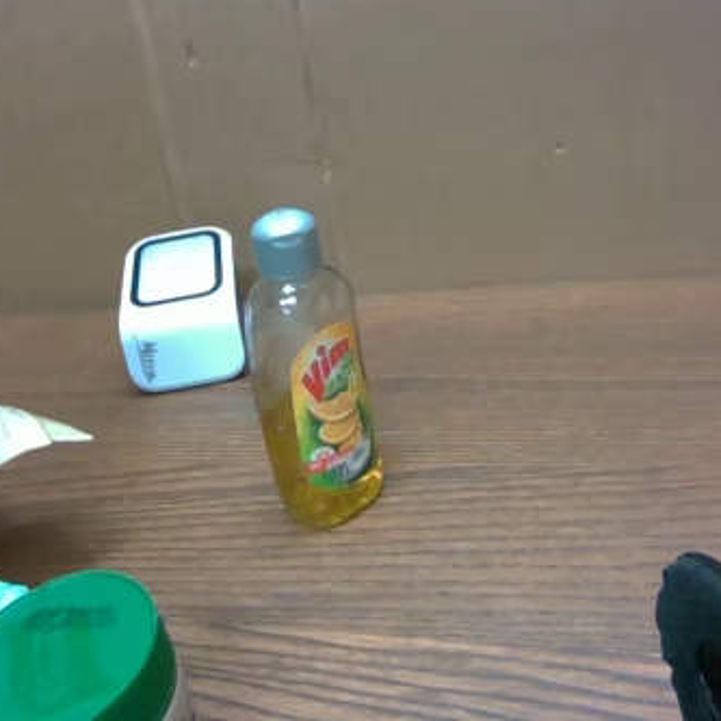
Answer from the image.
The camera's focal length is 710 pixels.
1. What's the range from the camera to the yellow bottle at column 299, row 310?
33.0 centimeters, roughly.
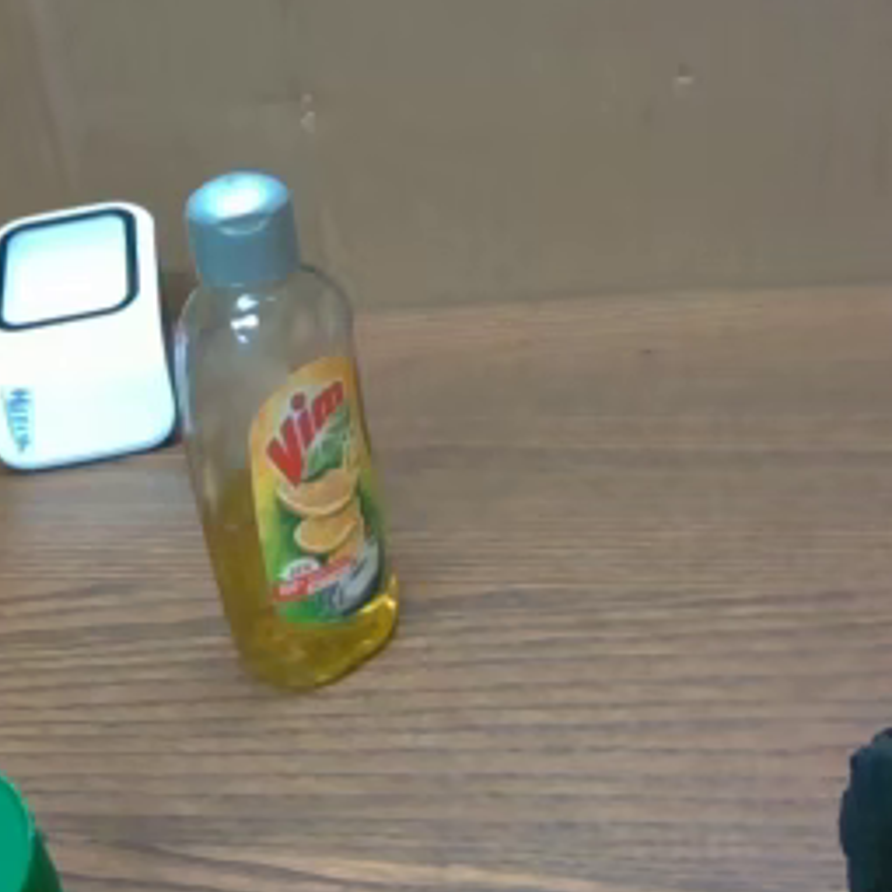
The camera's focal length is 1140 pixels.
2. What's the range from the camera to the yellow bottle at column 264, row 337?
33.0 centimeters, roughly.
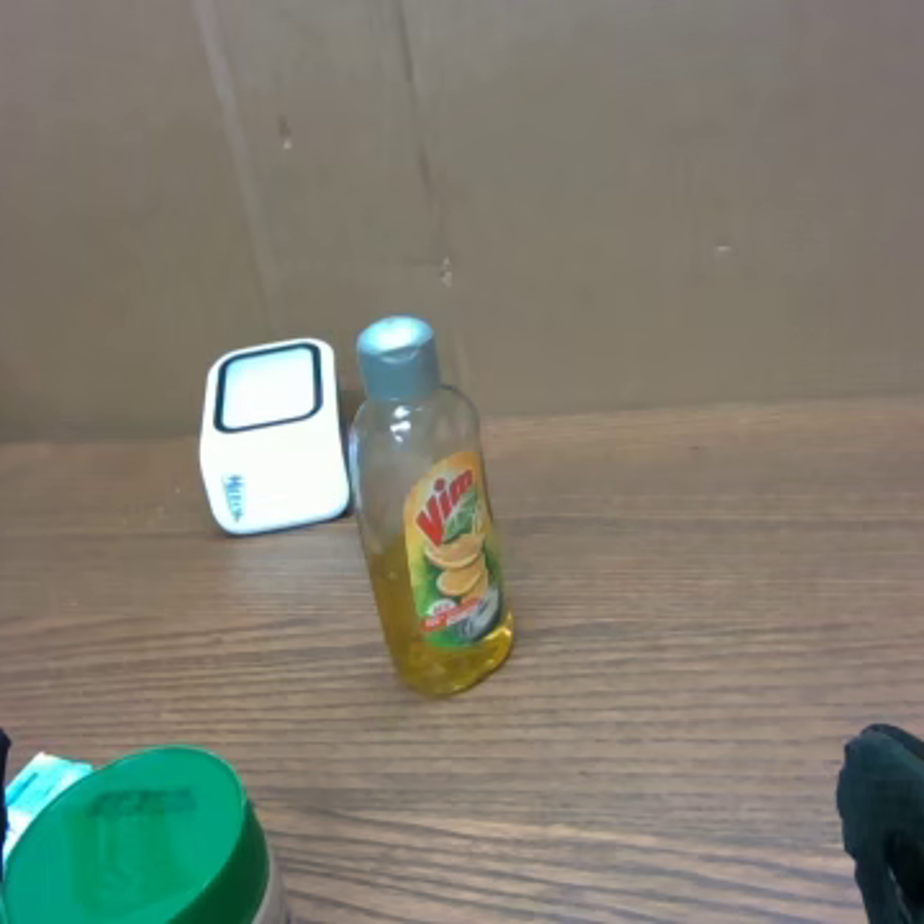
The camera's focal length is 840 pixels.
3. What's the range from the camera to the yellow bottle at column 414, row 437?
33.0 centimeters, roughly.
